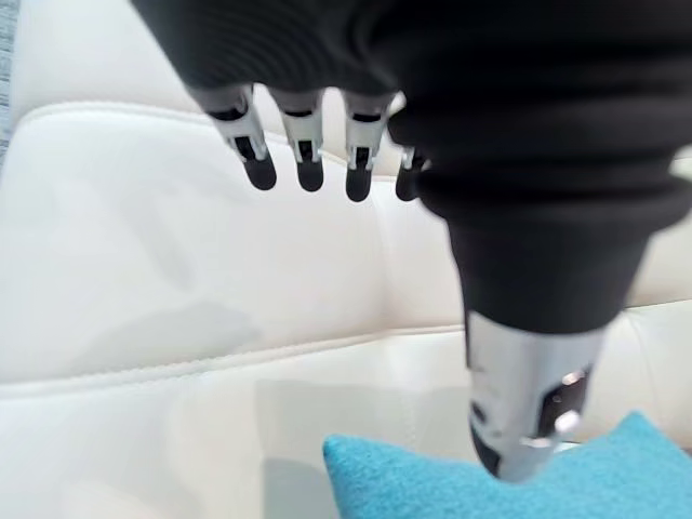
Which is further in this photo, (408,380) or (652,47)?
(408,380)

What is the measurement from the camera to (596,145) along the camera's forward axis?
41mm

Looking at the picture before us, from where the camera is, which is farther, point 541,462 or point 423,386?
point 423,386

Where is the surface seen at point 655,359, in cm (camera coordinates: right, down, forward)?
(41.1, 12.3, 44.5)

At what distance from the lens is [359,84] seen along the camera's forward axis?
0.07 metres

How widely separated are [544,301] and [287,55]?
6.3cm

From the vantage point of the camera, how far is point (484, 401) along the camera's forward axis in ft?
0.20

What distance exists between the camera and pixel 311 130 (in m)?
0.13

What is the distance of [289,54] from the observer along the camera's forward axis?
0.202ft

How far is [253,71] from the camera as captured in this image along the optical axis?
6.9 centimetres

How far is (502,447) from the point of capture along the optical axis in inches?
2.54

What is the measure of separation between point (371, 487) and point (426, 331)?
166 mm

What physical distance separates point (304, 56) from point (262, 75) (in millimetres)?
13

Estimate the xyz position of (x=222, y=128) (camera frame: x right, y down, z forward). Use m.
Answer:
(-0.048, -0.051, 0.119)

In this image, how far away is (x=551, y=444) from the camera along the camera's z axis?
0.206 feet

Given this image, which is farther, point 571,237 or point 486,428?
point 486,428

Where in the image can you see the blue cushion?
[454,493]
